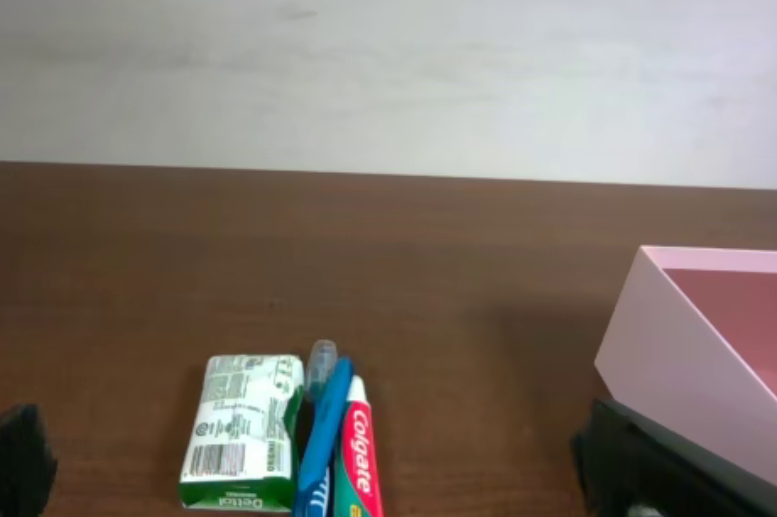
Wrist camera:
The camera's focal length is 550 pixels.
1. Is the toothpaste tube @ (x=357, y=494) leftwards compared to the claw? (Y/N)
N.
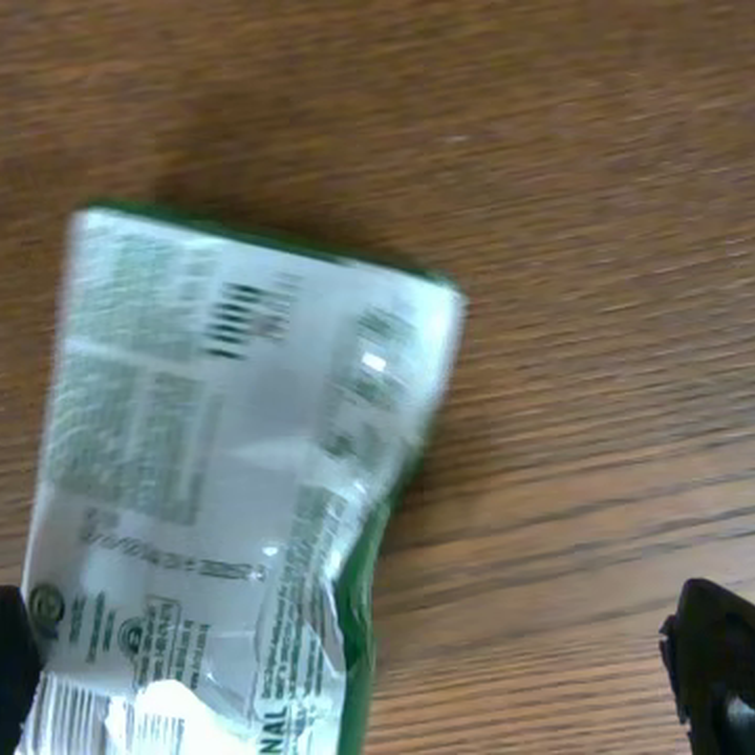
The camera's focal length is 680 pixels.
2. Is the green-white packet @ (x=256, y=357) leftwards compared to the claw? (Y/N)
Y.
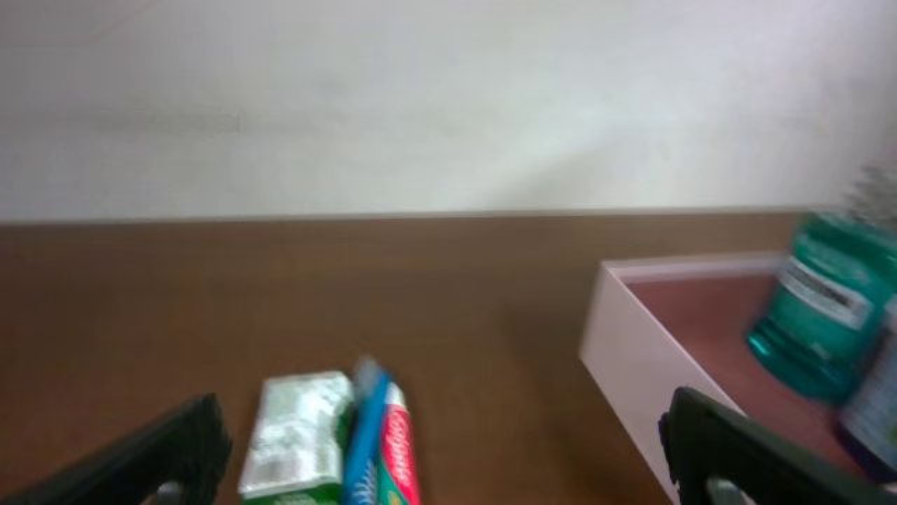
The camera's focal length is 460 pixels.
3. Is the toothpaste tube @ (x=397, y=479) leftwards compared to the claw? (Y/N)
Y.
